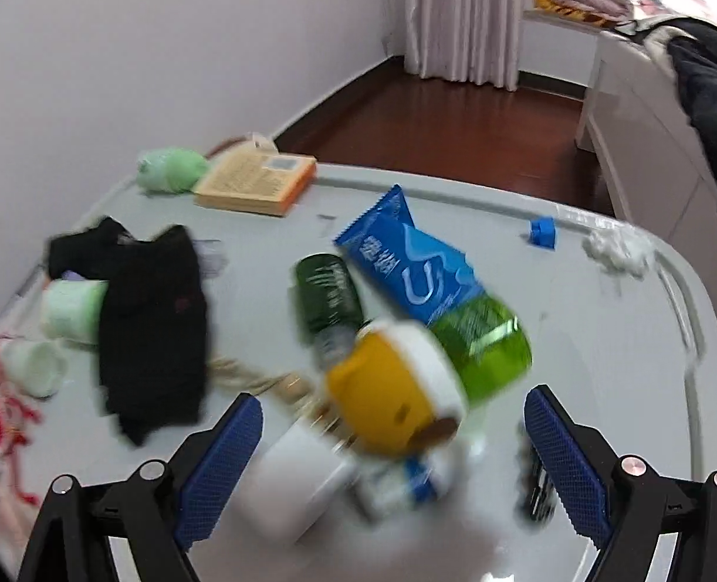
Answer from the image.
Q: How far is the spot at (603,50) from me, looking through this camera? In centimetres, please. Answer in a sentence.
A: Measured from the camera, the spot at (603,50) is 75.5 centimeters away.
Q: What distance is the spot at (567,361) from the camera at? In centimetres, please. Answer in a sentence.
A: Seen from the camera, the spot at (567,361) lies at a depth of 18.3 centimeters.
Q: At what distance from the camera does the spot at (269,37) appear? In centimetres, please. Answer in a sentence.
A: The spot at (269,37) lies at roughly 82.1 centimeters from the camera.
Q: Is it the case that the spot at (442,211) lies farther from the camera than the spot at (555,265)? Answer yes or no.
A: yes
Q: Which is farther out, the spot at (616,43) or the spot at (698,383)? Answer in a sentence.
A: Depth comparison of the spot at (616,43) and the spot at (698,383): the farther is the spot at (616,43).
